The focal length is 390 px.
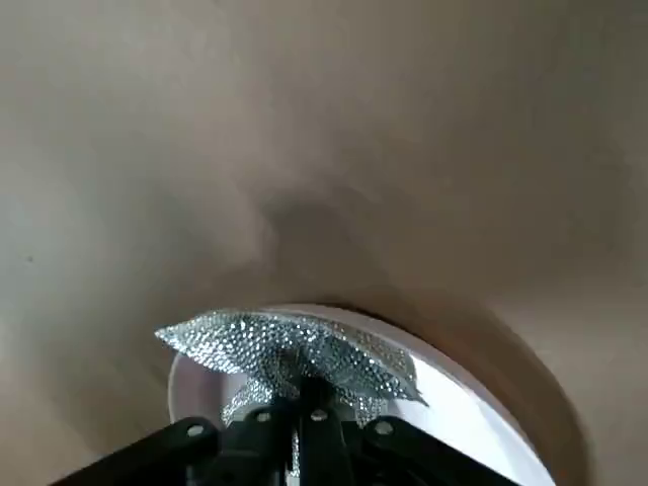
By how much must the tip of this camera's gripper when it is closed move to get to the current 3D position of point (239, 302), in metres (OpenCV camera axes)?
(-0.030, -0.029, 0.021)

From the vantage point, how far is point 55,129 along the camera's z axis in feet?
0.617

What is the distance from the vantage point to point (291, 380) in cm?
13.2

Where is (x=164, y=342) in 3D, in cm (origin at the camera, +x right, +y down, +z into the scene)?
(-8.9, 5.4, 21.5)

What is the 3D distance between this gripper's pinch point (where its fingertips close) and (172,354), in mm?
98

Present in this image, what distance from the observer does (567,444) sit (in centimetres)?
13.2

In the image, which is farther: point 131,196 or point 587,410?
point 131,196

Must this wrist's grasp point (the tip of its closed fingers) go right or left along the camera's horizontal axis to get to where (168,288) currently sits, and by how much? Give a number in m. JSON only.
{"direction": "left", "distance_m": 0.070}

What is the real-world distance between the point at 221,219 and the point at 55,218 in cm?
12.2

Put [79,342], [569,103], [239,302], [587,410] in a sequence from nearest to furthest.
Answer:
[569,103], [587,410], [239,302], [79,342]

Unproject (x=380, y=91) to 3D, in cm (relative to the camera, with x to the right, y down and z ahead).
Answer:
(1.6, -4.5, 11.4)

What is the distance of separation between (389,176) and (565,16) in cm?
5.8

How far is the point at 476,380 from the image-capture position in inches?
5.32

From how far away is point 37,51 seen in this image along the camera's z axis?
0.173 meters

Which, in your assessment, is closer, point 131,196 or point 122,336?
point 131,196

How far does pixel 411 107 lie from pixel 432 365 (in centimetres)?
8.3

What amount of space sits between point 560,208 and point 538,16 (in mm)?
49

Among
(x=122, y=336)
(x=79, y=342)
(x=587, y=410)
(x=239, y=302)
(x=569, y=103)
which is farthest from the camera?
(x=79, y=342)

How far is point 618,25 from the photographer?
8.9 cm

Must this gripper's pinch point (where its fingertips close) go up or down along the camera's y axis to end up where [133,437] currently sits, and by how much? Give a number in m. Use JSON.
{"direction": "down", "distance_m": 0.084}

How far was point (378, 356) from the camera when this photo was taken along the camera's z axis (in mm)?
132

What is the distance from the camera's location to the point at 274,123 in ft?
0.436

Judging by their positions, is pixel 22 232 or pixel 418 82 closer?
pixel 418 82

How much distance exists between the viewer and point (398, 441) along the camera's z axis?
0.097 m

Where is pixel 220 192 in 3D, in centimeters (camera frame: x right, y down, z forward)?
(-4.2, -2.1, 15.6)

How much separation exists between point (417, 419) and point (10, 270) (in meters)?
0.278
